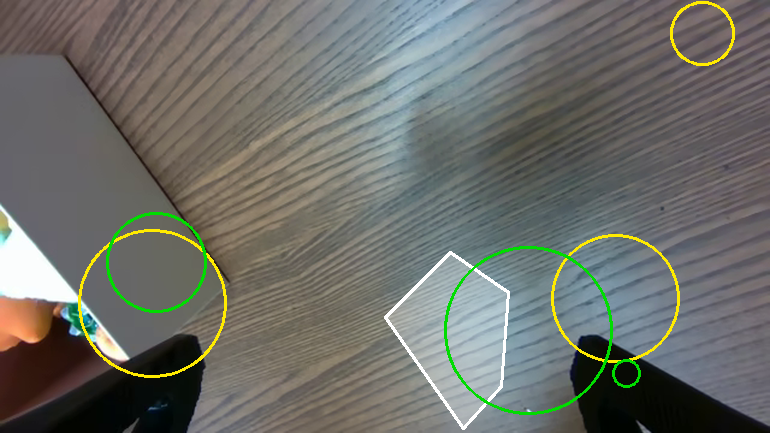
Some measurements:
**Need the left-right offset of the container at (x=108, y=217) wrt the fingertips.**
left 16.5 cm

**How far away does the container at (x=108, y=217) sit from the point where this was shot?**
23.4 cm

